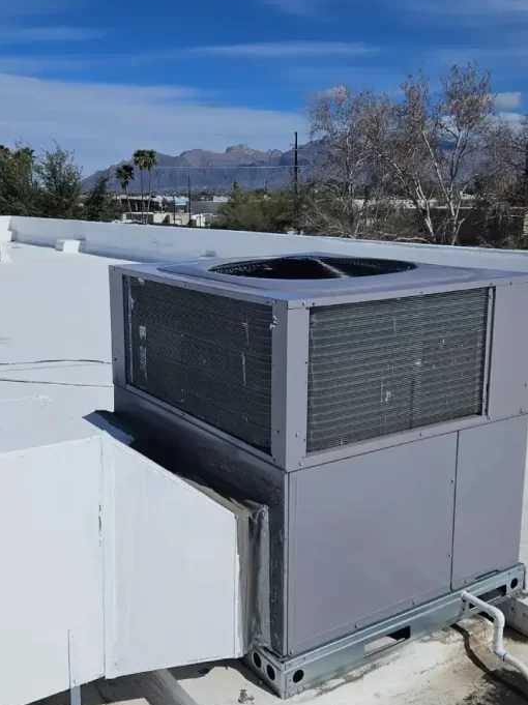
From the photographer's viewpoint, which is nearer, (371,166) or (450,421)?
(450,421)

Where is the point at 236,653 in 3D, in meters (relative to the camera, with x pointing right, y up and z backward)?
(-0.08, -0.85, -2.15)

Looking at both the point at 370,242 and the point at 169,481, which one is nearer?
the point at 169,481

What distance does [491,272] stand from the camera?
2.53 metres

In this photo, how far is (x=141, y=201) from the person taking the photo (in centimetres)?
3611

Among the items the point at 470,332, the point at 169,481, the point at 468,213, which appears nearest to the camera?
the point at 169,481

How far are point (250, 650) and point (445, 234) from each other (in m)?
23.3

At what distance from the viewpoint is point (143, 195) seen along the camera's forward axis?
3800 centimetres

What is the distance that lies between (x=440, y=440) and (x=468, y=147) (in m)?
23.2

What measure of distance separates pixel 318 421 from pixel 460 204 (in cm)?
2324

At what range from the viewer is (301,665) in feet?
7.04

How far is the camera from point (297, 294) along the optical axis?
1.98m

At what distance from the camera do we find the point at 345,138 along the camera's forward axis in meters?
25.2

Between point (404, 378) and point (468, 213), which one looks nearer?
point (404, 378)

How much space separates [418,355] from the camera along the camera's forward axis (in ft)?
7.38

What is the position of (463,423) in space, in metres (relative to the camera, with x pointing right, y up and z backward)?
(0.62, -0.22, -2.39)

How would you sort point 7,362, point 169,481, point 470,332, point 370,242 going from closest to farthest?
point 169,481
point 470,332
point 7,362
point 370,242

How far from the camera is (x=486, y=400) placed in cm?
244

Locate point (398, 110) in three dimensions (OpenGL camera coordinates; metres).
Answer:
(4.29, 7.78, -24.63)

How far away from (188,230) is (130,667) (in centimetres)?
1309

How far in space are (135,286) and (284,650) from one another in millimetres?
1281

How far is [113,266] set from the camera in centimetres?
278

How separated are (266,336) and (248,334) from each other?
0.29 feet
